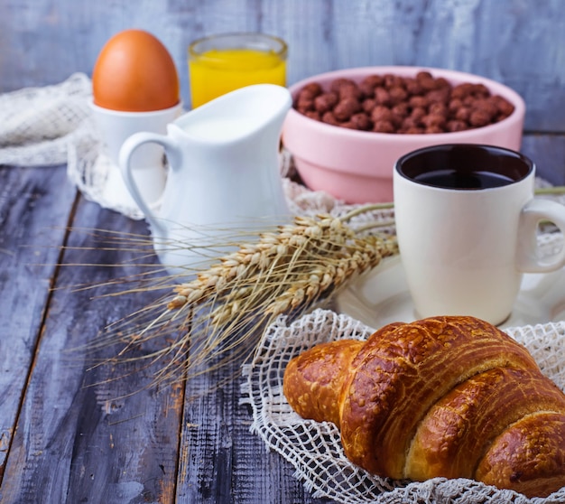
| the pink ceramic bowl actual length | 0.125m |
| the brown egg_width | 0.044m |
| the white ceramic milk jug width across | 0.083m |
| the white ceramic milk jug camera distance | 0.552m |
